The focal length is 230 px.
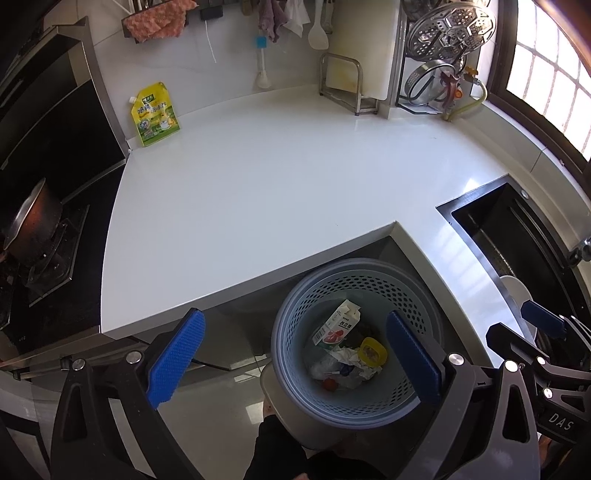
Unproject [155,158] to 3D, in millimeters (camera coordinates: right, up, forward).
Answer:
(-363, 229, 472)

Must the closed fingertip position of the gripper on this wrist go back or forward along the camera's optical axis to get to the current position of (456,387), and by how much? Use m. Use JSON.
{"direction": "back", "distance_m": 0.081}

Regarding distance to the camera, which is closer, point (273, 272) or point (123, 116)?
point (273, 272)

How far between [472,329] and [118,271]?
534 mm

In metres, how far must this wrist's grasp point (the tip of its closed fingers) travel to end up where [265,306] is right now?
0.290

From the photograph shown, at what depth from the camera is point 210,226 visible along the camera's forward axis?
1.079ft

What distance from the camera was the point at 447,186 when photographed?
0.375m

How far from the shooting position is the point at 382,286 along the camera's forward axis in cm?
38.6

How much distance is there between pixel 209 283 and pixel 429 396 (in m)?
0.269

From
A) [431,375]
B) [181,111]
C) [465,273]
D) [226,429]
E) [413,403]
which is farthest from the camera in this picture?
[226,429]

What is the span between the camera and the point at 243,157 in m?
0.431

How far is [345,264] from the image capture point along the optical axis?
351 mm

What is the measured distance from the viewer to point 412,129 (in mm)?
518

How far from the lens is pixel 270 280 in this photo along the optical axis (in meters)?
0.300

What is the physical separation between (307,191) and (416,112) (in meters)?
0.440

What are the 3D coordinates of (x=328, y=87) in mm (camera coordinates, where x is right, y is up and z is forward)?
(111, 532, 613)

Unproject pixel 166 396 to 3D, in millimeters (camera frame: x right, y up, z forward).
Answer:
(-50, -58, 63)

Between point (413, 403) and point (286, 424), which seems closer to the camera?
point (413, 403)

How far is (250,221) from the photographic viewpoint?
33.1cm

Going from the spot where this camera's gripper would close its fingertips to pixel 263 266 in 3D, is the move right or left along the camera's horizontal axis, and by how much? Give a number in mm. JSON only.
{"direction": "left", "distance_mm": 40}

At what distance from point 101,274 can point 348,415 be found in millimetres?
458

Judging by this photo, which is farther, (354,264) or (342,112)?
(342,112)

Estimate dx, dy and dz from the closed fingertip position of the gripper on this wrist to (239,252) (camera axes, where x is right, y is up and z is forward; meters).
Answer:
(-0.075, 0.027, 0.170)

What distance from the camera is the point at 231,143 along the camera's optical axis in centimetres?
47.2

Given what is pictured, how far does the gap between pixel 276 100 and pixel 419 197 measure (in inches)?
21.87

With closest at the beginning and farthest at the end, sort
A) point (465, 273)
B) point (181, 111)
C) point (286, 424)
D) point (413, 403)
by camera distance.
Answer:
point (413, 403) < point (465, 273) < point (286, 424) < point (181, 111)

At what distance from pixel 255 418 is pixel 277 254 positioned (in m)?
0.889
